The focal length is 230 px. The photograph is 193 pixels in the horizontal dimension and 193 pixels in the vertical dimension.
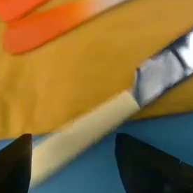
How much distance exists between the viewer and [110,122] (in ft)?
0.34

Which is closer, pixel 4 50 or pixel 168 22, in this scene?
pixel 168 22

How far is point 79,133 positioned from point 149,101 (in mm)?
34

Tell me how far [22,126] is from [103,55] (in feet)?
0.20

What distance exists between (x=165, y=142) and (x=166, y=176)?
0.04 meters

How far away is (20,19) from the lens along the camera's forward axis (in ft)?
0.41

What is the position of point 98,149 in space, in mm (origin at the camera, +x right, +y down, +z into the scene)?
(1, 27, 116)

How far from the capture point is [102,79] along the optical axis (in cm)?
11.1

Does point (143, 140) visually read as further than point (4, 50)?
No

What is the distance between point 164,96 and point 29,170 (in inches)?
2.55

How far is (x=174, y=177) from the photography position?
69 millimetres

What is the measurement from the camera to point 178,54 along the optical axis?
9.8cm

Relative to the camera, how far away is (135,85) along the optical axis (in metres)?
0.10

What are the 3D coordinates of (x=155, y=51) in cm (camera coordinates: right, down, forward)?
(2.4, -1.9, 10.3)

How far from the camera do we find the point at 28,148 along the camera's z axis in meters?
0.09

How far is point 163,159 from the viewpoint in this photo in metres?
0.08

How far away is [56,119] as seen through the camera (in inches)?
4.68

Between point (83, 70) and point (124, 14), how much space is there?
0.03 m

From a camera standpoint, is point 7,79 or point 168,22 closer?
point 168,22

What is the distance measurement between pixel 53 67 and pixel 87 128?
3.8 centimetres

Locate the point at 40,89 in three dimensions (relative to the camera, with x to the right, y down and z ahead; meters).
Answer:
(-0.031, -0.004, 0.123)
